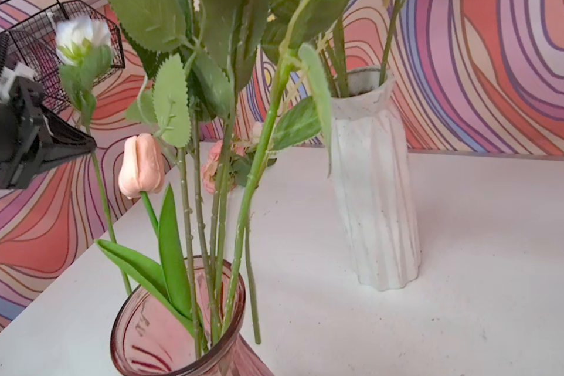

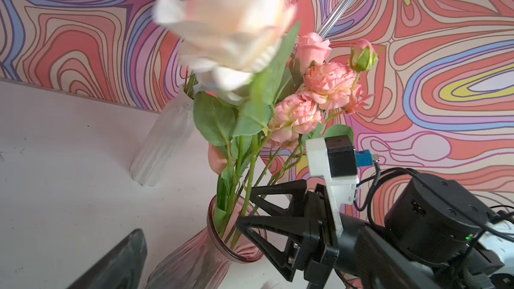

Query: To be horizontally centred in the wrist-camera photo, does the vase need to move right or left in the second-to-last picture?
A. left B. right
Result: A
